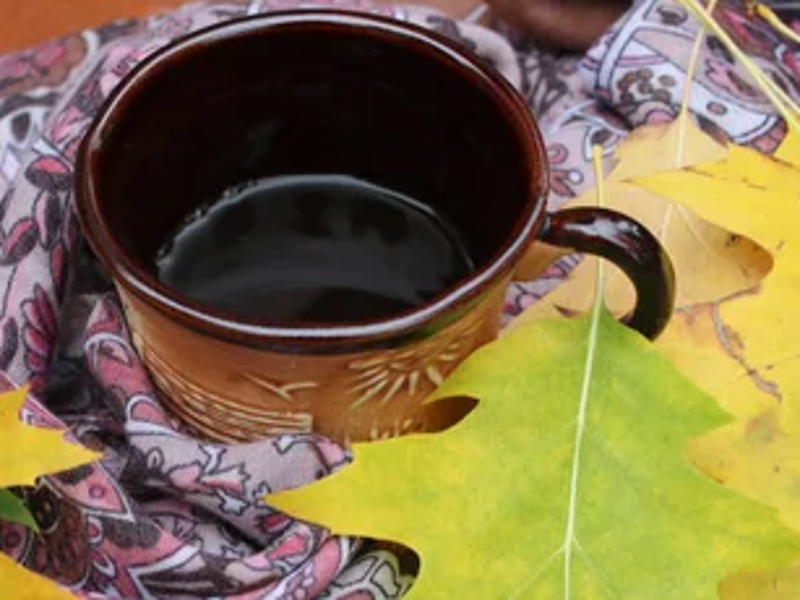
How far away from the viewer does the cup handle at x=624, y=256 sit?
About 45.6 cm
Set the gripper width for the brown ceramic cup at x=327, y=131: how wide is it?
About 12.1 cm
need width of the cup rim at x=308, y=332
About 9.1 cm
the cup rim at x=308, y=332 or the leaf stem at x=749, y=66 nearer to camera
The cup rim
